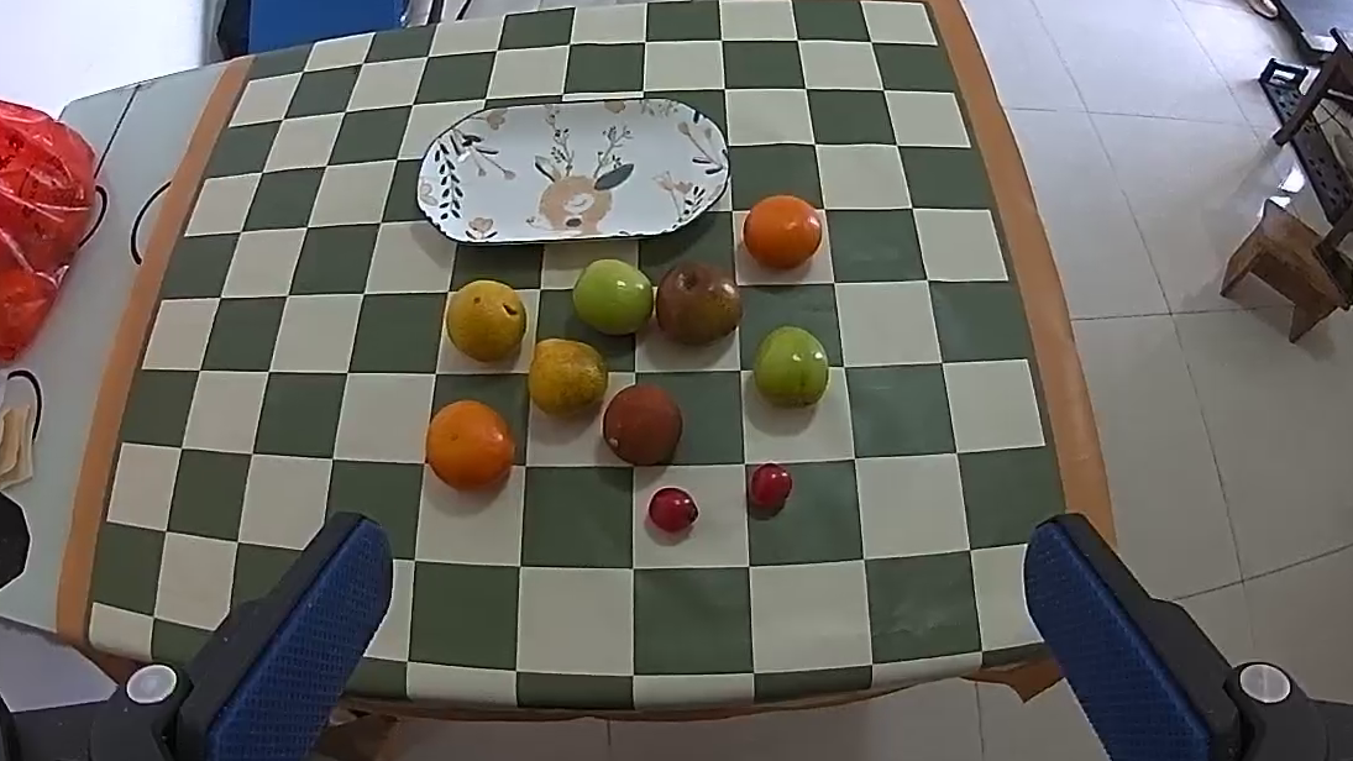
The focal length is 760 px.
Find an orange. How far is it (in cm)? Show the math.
Position in the image: (468, 445)
Endpoints: (470, 400), (470, 489)
Size in the image = 489 - 400 = 89 px
Actual size ≈ 6.2 cm
Distance from the camera = focal length * actual size / size in the image = 760 * 6.2 / 89 = 52.9 cm
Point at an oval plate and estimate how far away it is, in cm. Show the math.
Position in the image: (620, 167)
Endpoints: (418, 180), (727, 160)
Size in the image = sqrt((727 - 418)^2 + (180 - 160)^2) = 310 px
Actual size ≈ 27.5 cm
Distance from the camera = focal length * actual size / size in the image = 760 * 27.5 / 310 = 67.4 cm
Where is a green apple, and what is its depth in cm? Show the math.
Position in the image: (613, 294)
Endpoints: (576, 282), (650, 312)
Size in the image = sqrt((650 - 576)^2 + (312 - 282)^2) = 80 px
Actual size ≈ 5.9 cm
Distance from the camera = focal length * actual size / size in the image = 760 * 5.9 / 80 = 56.0 cm
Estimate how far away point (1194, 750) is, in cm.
6.2
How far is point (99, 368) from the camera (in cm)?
56.5
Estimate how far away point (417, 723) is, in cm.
102.3
